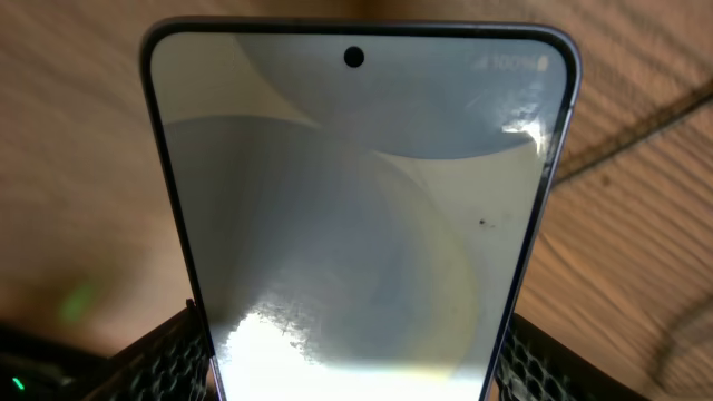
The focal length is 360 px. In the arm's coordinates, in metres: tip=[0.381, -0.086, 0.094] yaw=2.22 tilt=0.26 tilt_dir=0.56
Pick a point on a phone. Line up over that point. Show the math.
Phone: pixel (360, 137)
Where the gripper would land: (353, 329)
Gap right in the image ≈ 0.001 m
Gap up in the image ≈ 0.053 m
Image right, in the arm's axes = (cos(yaw), sin(yaw)) = (cos(2.22), sin(2.22)) = (-0.605, 0.797)
Image up, in the arm's axes = (-sin(yaw), cos(yaw)) = (-0.797, -0.605)
Move = gap right · image right + gap up · image up = 0.001 · (-0.605, 0.797) + 0.053 · (-0.797, -0.605) = (-0.043, -0.031) m
Target = tip + move = (0.381, -0.086) + (-0.043, -0.031) = (0.338, -0.117) m
Distance to move = √((-0.043)² + (-0.031)²) = 0.053 m
Lined up before the move (within 0.02 m)? 0.053 ≥ 0.02, so no
